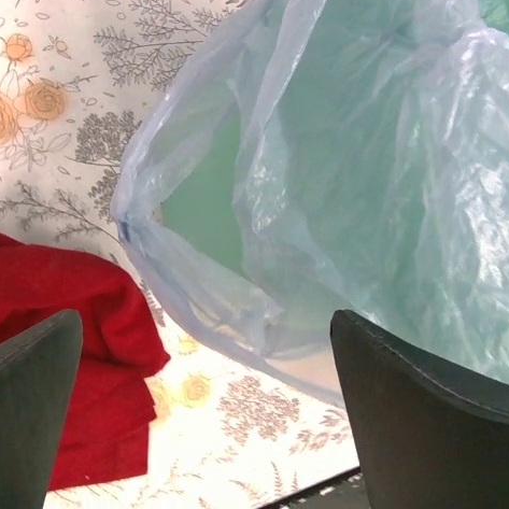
the trash bag at (490, 191) sideways distance from gripper (centimeters): right: 9.0
